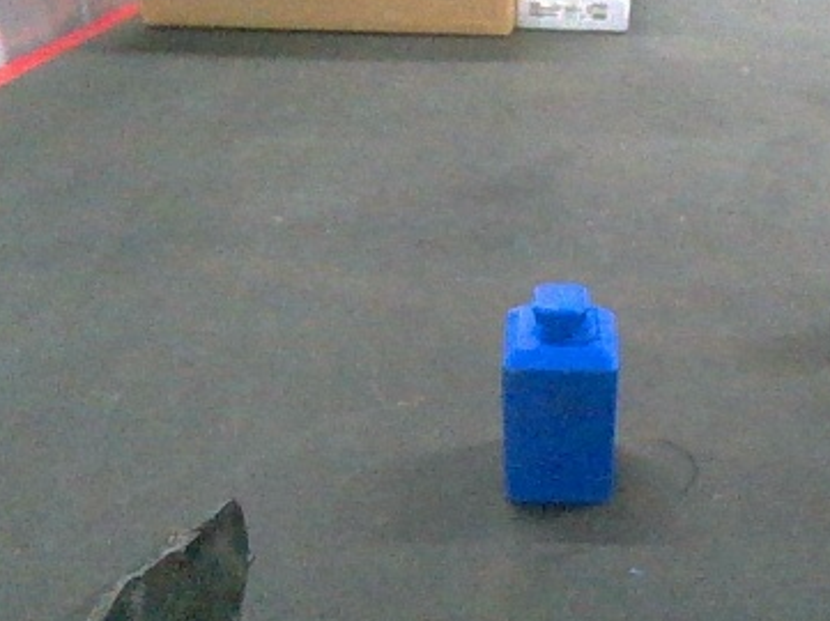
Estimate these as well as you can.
the blue bin seen at (559,350) width (real)	4.5 cm
true length of the blue bin seen at (559,350)	9.4 cm
